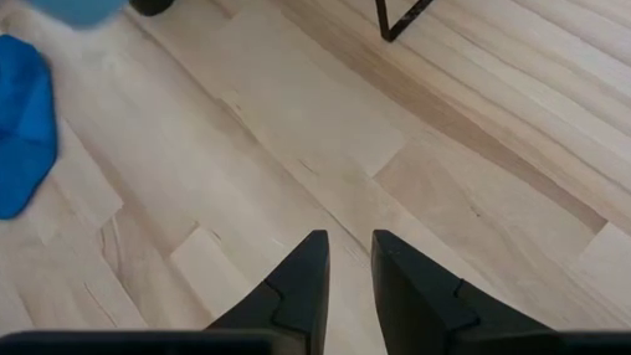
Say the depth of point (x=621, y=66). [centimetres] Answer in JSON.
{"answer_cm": 32.8}

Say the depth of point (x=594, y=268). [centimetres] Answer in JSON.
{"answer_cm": 28.8}

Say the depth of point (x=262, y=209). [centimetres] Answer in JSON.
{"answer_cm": 36.7}

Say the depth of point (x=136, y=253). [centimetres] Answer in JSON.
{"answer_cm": 38.4}

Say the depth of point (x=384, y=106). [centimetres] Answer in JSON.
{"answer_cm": 36.9}

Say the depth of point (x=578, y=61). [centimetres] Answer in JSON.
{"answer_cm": 33.8}

